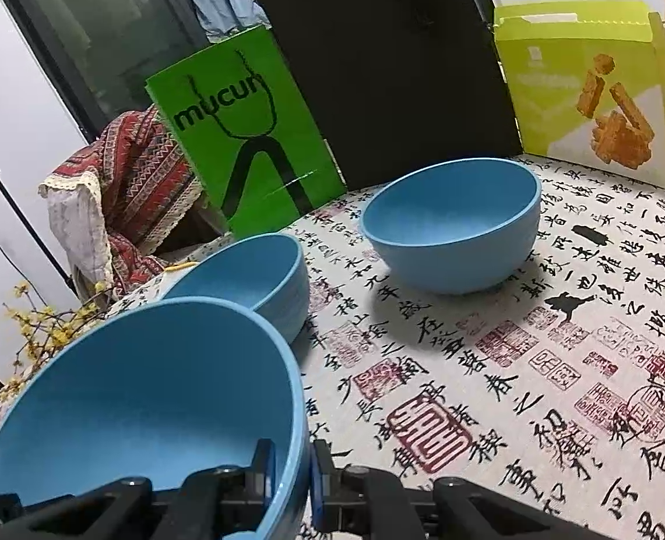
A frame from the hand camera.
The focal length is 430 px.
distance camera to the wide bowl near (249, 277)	43 centimeters
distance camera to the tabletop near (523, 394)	24 centimeters
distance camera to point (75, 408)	17 centimeters
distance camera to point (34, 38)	141 centimeters
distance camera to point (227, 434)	18 centimeters
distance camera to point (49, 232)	153 centimeters
